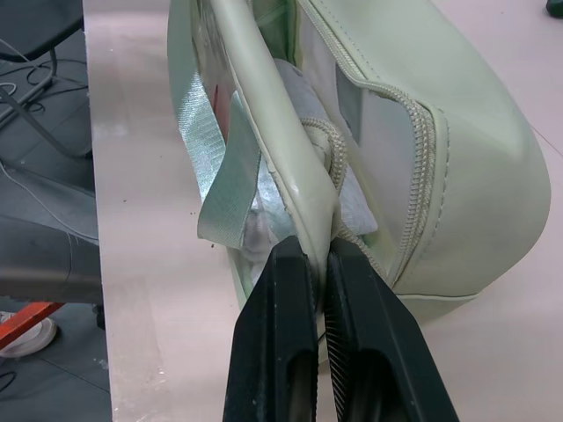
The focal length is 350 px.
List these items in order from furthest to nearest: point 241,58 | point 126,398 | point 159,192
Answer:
point 159,192
point 126,398
point 241,58

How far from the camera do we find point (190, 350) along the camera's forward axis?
0.196 metres

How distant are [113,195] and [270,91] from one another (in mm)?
194

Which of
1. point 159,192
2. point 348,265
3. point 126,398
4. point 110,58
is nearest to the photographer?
point 348,265

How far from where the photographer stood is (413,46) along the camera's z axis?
12.2 centimetres

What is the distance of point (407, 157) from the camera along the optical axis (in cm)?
9.2

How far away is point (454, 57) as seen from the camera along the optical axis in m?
0.119

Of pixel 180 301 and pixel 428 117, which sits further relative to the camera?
pixel 180 301

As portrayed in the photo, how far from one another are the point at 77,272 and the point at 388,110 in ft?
1.501

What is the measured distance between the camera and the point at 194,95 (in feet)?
0.571

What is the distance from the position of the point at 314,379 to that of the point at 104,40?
0.404 m

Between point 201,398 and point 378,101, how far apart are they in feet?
0.559

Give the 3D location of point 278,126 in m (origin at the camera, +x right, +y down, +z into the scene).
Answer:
(0.000, -0.022, 0.091)

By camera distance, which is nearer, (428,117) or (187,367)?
(428,117)

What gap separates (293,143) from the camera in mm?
88

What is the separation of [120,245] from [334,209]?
0.188 meters

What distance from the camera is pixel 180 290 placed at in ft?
0.706

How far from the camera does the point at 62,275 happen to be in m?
0.423

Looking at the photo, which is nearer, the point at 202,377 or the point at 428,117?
the point at 428,117

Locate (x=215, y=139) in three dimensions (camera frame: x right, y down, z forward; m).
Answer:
(-0.030, -0.035, 0.167)

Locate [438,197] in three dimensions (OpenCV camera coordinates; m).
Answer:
(0.043, -0.004, 0.092)

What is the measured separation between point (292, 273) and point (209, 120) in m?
0.120

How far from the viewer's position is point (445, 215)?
0.094 meters
